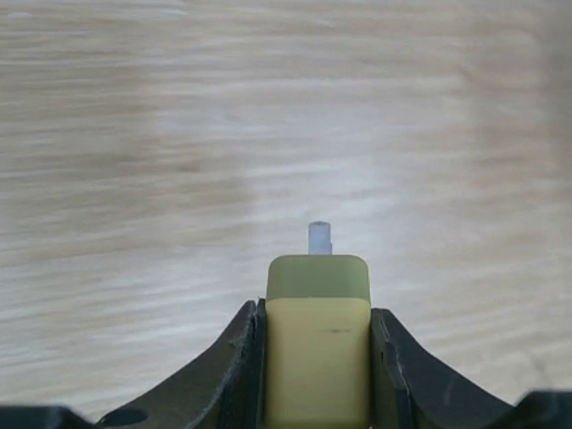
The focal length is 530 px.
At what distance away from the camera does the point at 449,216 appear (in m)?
0.299

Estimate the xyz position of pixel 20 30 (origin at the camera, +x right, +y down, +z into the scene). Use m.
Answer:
(-0.108, -0.075, 0.230)

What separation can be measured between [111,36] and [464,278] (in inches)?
8.89

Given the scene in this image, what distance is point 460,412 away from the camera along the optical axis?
72mm

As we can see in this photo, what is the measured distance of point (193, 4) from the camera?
24.5cm

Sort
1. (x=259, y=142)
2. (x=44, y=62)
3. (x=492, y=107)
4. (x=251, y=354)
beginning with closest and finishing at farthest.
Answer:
(x=251, y=354) → (x=44, y=62) → (x=259, y=142) → (x=492, y=107)

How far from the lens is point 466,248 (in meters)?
0.305

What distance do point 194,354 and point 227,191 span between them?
8.6cm

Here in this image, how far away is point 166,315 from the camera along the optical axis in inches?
10.38

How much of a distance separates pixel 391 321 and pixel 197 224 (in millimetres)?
152

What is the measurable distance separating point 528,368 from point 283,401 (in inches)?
10.90

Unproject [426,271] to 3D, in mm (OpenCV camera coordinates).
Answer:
(82, 33, 300)

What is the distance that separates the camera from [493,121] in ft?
0.973

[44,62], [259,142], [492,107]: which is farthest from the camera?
[492,107]

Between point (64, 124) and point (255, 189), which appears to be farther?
point (255, 189)

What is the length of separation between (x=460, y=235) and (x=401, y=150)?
0.064 meters

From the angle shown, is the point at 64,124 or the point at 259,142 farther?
the point at 259,142

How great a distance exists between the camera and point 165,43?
9.64 inches

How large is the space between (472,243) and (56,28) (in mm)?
238

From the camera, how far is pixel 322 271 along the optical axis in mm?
133

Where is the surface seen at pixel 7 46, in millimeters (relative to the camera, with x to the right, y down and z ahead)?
(-113, -68, 229)

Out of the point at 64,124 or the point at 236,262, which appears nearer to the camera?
the point at 64,124

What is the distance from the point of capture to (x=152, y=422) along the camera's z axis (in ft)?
0.227
